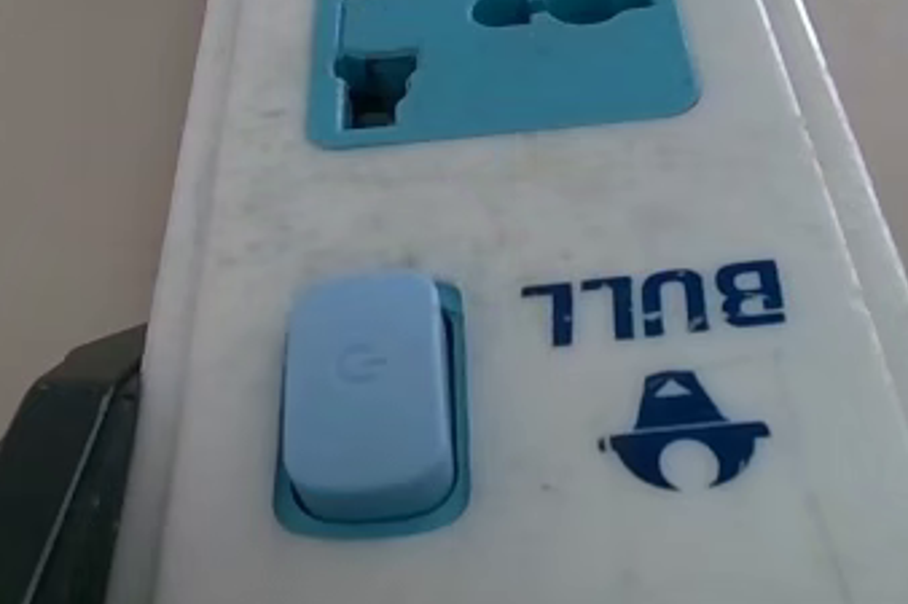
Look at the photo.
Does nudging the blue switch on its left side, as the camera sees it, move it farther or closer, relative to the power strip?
closer
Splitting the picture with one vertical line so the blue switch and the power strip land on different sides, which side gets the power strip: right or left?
right
